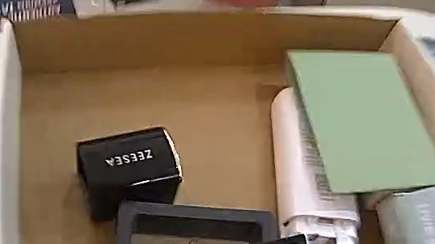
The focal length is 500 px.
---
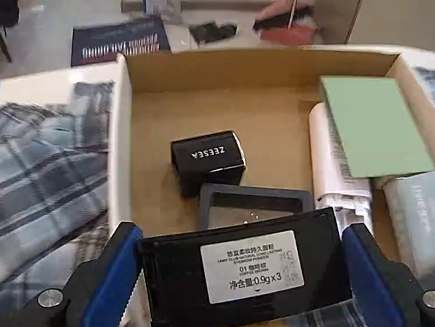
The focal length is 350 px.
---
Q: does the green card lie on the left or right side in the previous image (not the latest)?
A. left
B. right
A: B
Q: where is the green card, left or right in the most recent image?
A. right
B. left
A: A
